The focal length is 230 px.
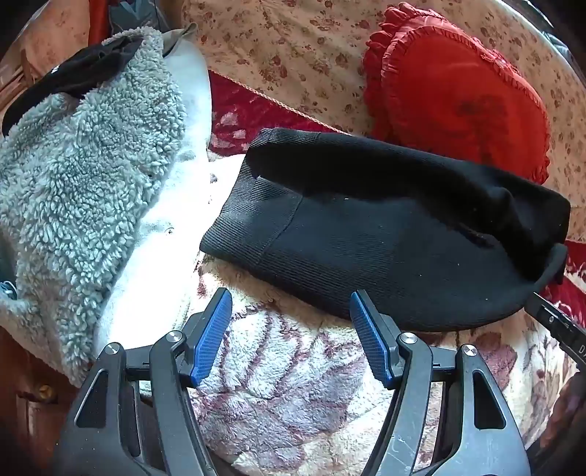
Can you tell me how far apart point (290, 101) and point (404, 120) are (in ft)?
0.735

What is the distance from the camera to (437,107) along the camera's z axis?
24.1 cm

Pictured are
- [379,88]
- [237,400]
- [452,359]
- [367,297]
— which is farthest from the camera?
[379,88]

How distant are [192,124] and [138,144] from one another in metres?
0.073

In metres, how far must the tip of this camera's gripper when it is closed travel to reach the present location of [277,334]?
0.035

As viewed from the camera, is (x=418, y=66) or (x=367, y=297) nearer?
(x=367, y=297)

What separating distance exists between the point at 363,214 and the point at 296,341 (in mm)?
113

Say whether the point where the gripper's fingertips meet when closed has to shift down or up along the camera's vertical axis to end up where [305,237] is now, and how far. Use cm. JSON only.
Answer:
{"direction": "up", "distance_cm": 3.7}

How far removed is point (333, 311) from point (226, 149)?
24.0 cm

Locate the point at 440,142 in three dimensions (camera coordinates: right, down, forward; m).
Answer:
(0.238, -0.154, 0.274)

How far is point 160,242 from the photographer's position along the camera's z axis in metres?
0.170

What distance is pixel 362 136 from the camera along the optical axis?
393mm

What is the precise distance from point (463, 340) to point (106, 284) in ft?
1.017

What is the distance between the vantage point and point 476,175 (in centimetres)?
17.4

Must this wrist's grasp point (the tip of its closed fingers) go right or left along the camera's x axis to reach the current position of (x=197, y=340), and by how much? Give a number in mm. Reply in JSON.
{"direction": "left", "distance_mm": 35}

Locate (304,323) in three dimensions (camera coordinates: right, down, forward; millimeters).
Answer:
(10, 59, 152)

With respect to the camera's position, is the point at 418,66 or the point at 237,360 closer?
the point at 237,360

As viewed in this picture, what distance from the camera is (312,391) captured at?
126 mm

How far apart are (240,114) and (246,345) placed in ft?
0.978

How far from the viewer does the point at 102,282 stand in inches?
5.27

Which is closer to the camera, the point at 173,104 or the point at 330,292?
the point at 330,292

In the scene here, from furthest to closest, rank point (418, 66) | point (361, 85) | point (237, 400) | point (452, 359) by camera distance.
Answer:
point (361, 85) → point (418, 66) → point (237, 400) → point (452, 359)

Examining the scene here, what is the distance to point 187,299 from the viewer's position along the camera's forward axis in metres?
0.154

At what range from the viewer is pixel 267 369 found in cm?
13.4

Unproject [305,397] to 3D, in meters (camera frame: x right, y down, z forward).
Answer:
(0.010, 0.105, 0.124)

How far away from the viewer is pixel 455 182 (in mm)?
176

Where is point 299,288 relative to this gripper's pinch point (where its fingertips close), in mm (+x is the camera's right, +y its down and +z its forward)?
(6, -3, 16)
